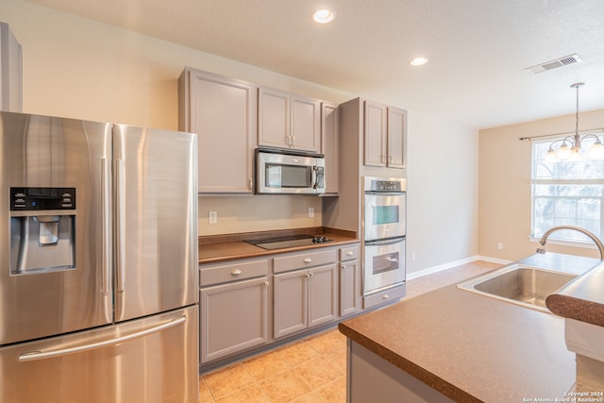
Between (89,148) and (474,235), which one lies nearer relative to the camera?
(89,148)

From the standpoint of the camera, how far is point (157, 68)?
2.41 m

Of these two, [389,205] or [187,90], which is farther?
[389,205]

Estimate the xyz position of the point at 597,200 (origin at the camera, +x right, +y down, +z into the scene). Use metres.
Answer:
(4.59, -0.01, 4.36)

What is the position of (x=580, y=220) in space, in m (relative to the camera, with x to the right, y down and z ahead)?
(4.50, 0.30, 4.53)

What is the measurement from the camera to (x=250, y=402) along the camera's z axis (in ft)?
6.26

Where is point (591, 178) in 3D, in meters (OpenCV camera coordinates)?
(4.54, -0.36, 4.41)

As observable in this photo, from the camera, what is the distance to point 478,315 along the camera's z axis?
3.56 feet

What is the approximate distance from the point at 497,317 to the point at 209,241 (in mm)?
2258

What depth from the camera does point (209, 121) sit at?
2.35 m

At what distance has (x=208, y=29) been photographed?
2.27 metres

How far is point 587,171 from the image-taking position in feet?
14.6

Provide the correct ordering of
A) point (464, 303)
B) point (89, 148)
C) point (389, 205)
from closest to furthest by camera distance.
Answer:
point (464, 303) → point (89, 148) → point (389, 205)

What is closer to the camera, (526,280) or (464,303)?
(464,303)

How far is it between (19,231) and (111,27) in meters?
1.75

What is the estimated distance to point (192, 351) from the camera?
1870 millimetres

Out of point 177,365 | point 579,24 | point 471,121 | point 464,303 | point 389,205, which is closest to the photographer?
point 464,303

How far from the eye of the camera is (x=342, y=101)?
12.0ft

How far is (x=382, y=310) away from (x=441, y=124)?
479cm

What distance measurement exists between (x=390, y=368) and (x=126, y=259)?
1500mm

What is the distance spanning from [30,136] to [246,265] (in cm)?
150

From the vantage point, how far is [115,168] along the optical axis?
1.59 metres

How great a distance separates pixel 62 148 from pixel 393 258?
3170mm
